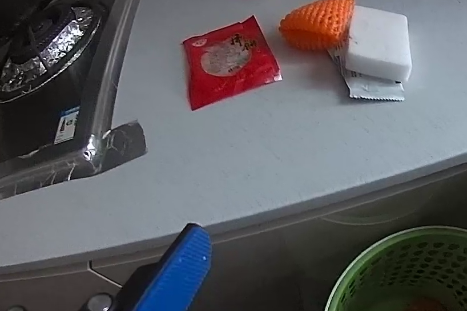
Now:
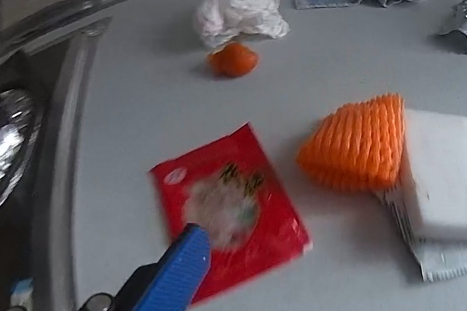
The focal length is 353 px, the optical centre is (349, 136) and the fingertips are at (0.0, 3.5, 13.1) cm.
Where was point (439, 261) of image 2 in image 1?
[364, 89]
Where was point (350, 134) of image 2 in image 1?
[311, 8]
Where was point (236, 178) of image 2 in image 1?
[239, 42]
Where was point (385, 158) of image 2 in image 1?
[332, 22]
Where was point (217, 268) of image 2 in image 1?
[216, 85]
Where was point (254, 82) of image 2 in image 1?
out of view
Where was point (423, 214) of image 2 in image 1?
[350, 50]
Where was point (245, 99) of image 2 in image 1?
[254, 5]
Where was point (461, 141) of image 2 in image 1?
[392, 24]
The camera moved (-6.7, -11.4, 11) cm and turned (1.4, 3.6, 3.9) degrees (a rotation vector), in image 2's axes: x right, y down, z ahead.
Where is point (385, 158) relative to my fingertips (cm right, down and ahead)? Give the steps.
In image 1: (332, 22)
Lens distortion: small
Corrected for the turn = (332, 22) rotated by (-1.4, -3.6, -3.9) degrees = (302, 33)
Shift in y = 33 - 158 = -125 px
Pixels from centre = 33 - 136 = -103 px
Depth = (focal length * move down - pixels from centre * move ahead) / shift = (353 * (-11.4) - (-103) * 11) / (-125) = (-4024.2 - (-1133)) / (-125) = -2891.2 / (-125) = 23.1 cm
Right of the camera = (x - centre x) * depth / focal length = (385 - 349) * 23.1 / 353 = 2.4 cm
Down from the camera = (y - centre y) * depth / focal length = (158 - 136) * 23.1 / 353 = 1.4 cm
Offset = (right, down, depth) - fingertips = (2.4, 1.4, 23.1) - (0.0, 3.5, 13.1) = (2.4, -2.1, 10.0) cm
Between the fingers? no
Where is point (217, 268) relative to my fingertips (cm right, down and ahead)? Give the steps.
In image 1: (216, 85)
Lens distortion: too large to triangulate
Depth by eye ~ 20.3 cm
Right of the camera ~ -8.5 cm
Down from the camera ~ 8.5 cm
Offset = (right, down, depth) - fingertips = (-8.5, 8.5, 20.3) - (0.0, 3.5, 13.1) = (-8.5, 5.0, 7.2) cm
Between the fingers? no
